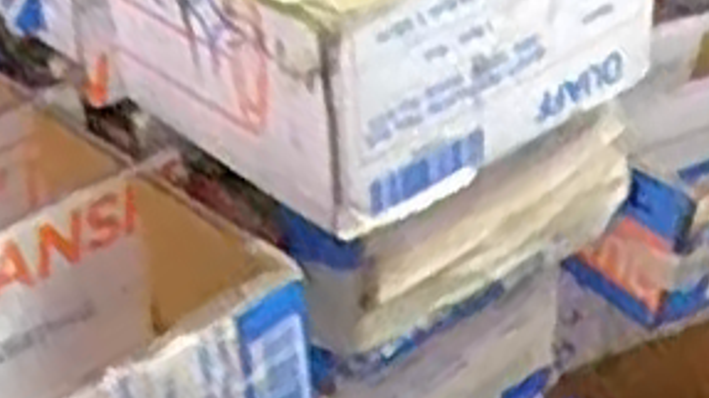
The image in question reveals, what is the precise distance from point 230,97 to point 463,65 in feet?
0.263

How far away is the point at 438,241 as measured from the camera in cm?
52.4

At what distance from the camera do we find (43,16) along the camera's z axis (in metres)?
0.611

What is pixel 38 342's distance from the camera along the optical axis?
51.5 cm

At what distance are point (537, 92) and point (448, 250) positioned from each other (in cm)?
6.6

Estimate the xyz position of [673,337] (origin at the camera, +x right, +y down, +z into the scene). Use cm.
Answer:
(17.8, 7.7, 84.2)

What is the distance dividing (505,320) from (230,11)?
8.63 inches

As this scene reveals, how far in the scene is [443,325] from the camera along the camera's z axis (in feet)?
1.842

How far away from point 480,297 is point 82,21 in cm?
18.3

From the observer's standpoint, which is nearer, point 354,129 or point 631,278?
point 354,129

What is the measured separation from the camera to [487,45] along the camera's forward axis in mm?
481

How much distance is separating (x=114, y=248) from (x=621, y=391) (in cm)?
41.7

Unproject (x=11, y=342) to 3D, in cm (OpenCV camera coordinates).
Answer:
(-11.9, 5.0, 50.7)

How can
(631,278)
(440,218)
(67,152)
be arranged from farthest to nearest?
(631,278) > (67,152) > (440,218)

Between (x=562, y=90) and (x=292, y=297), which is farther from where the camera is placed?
(x=562, y=90)

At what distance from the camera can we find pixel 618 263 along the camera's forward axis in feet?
2.190

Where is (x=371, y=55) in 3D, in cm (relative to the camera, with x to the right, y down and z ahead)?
(0.5, -4.3, 44.5)

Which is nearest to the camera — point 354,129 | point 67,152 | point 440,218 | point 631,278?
point 354,129

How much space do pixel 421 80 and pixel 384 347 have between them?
0.118m

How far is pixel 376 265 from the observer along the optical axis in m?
0.508

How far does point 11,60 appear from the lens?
2.095 feet

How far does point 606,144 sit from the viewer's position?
1.919 ft

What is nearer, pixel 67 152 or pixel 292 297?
pixel 292 297
